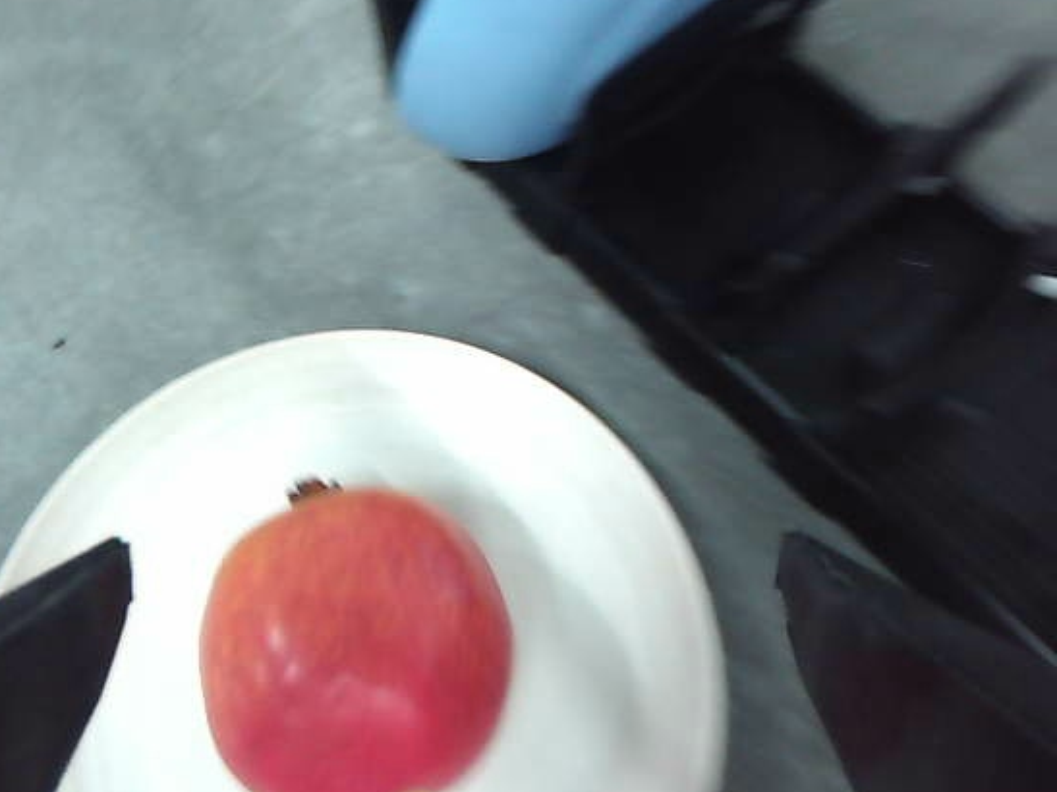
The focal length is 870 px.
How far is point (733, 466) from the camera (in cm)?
27.3
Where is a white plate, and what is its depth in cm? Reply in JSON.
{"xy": [613, 729], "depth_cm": 24.4}
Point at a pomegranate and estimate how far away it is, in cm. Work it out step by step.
Pixel: (354, 648)
Edge pixels: (201, 650), (511, 650)
Size in the image = 511 - 201 = 310 px
Real size ≈ 7.4 cm
Distance from the camera = focal length · real size / size in the image = 870 · 7.4 / 310 = 20.8 cm
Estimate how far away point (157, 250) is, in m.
0.32
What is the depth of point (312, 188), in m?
0.33
